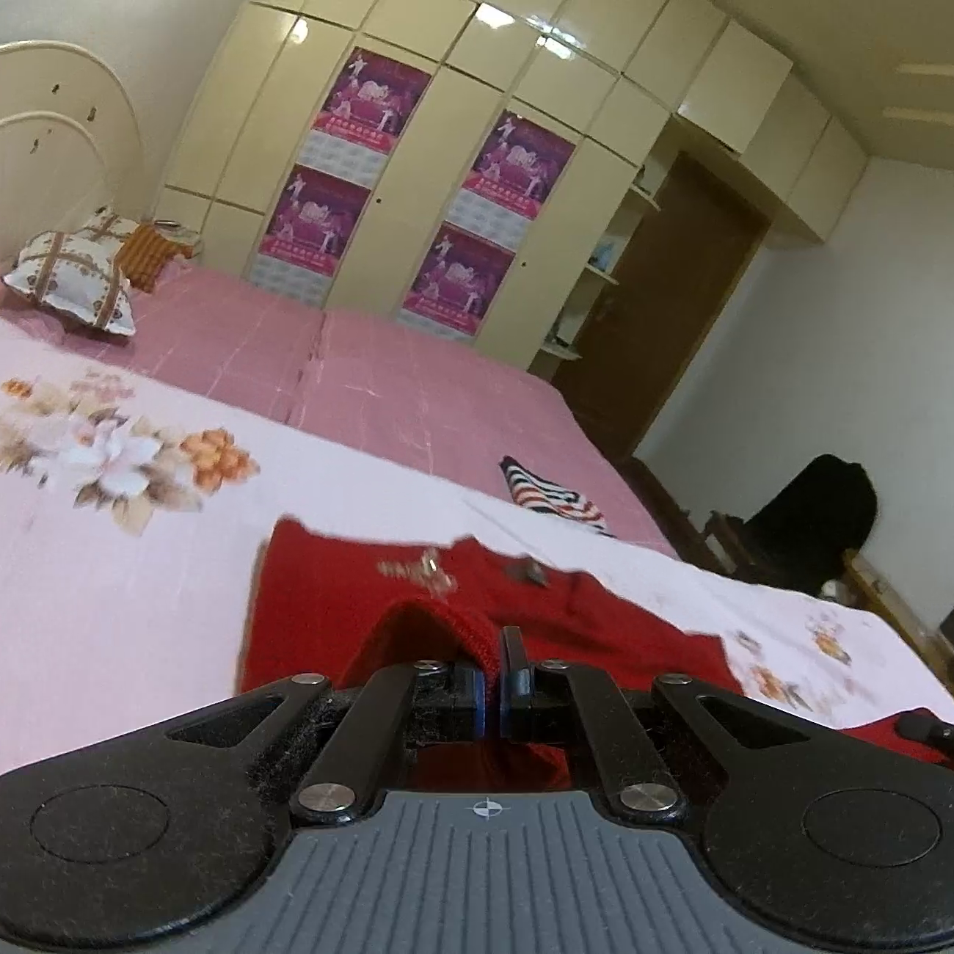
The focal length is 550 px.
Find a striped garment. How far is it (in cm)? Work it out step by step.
Location: (539, 494)
Edges: (504, 475), (609, 530)
Apparent size = sqrt((609 - 504)^2 + (530 - 475)^2) = 119 px
Physical size ≈ 26.4 cm
Distance = focal length * physical size / apparent size = 550 * 26.4 / 119 = 122.0 cm
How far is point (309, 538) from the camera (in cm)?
37.0
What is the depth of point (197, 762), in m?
0.062
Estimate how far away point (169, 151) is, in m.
1.721
